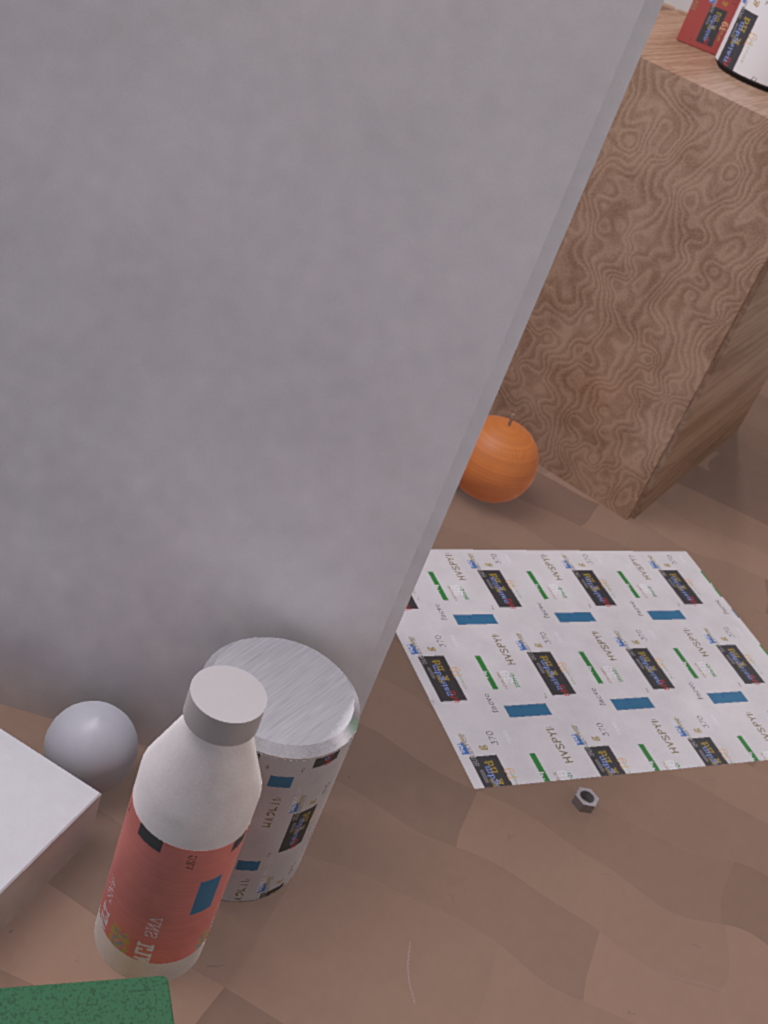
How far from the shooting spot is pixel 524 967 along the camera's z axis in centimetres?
58.6

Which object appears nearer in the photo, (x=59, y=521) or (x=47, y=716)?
(x=59, y=521)

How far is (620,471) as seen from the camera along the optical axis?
95.4 centimetres

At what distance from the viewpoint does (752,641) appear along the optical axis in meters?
0.88

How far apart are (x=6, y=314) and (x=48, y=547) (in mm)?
118

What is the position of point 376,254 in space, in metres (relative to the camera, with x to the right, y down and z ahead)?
(-0.003, -0.100, 0.461)

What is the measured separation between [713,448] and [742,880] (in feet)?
1.69

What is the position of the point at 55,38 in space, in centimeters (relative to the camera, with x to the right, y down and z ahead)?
(-11.9, -17.1, 42.8)

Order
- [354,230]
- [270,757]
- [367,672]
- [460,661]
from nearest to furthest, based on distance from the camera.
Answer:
[354,230] < [270,757] < [367,672] < [460,661]

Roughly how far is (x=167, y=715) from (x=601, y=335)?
48.7 centimetres

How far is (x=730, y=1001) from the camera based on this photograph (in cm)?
60.8

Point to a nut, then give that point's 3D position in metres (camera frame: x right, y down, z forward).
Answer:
[587, 797], at (0.119, 0.167, 0.691)

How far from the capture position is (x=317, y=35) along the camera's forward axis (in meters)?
0.42

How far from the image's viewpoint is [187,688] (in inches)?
23.52

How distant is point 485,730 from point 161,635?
8.96 inches

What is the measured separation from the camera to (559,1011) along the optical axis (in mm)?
572

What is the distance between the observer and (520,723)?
0.73 metres

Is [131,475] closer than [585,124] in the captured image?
No
